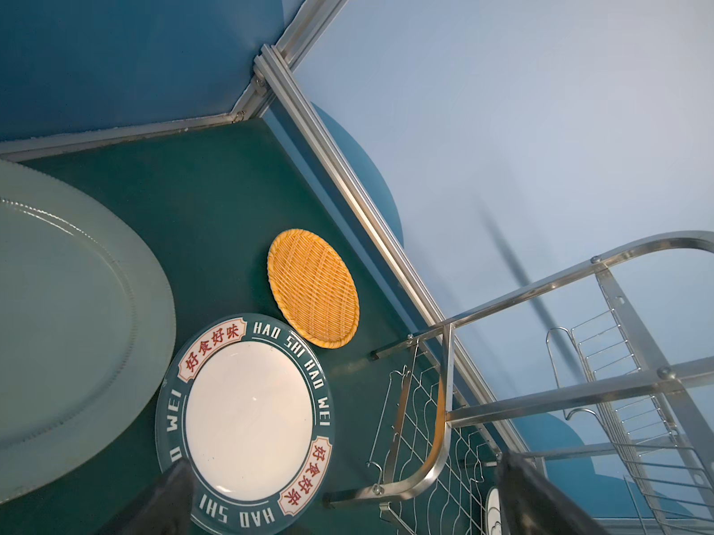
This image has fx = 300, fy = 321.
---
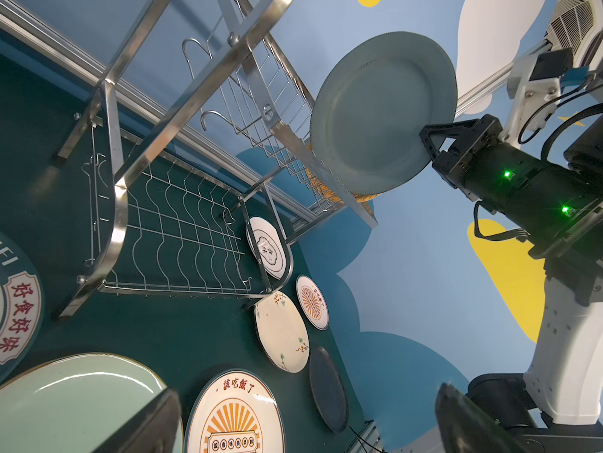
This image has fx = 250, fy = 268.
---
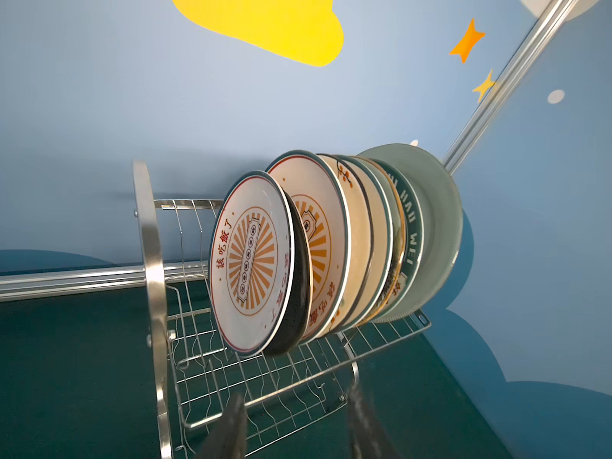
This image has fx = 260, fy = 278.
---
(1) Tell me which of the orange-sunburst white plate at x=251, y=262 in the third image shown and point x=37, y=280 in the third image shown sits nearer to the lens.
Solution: the orange-sunburst white plate at x=251, y=262 in the third image shown
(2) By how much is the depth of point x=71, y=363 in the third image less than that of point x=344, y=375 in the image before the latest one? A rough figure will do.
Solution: 35 cm
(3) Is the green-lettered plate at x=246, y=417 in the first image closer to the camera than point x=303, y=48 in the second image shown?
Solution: yes
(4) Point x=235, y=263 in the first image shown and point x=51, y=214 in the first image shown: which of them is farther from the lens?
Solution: point x=235, y=263 in the first image shown
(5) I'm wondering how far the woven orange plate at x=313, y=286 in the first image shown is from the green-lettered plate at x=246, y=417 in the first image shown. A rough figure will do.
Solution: 20 cm
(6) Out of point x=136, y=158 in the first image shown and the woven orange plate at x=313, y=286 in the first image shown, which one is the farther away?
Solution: the woven orange plate at x=313, y=286 in the first image shown
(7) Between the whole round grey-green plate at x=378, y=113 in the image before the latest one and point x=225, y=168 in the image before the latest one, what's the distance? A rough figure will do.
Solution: 38 cm
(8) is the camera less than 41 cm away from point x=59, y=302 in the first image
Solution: yes
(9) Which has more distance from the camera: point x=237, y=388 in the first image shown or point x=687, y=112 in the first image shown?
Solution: point x=687, y=112 in the first image shown
